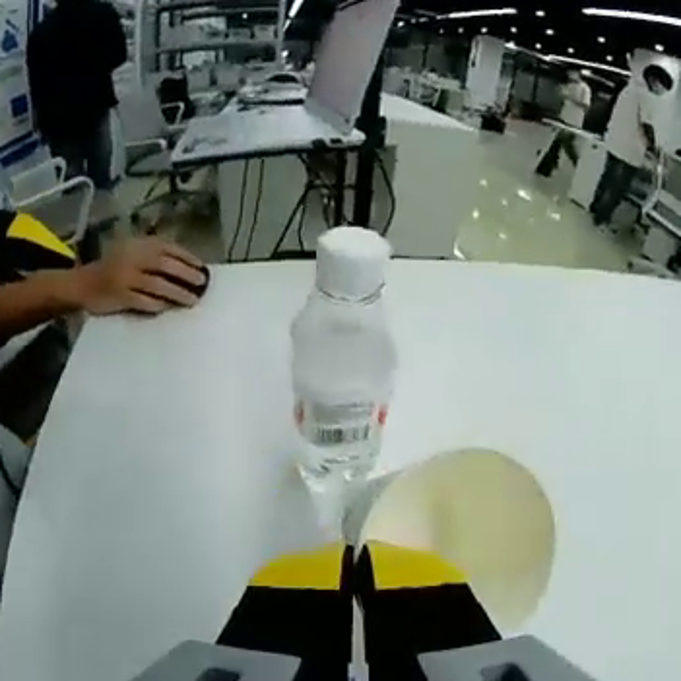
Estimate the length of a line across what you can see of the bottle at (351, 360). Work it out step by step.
True size ~ 5.2 cm
Opposite edges: (291, 365), (394, 358)
Size in the image = sqrt((394 - 291)**2 + (365 - 358)**2) = 103 px
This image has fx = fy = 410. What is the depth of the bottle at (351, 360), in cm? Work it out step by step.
Depth = focal length * true size / size in the image = 410 * 5.2 / 103 = 20.7 cm
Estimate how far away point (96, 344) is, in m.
0.37
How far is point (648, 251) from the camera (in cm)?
257.9
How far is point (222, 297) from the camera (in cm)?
44.3
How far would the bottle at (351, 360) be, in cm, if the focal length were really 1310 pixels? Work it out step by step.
Depth = focal length * true size / size in the image = 1310 * 5.2 / 103 = 66.1 cm
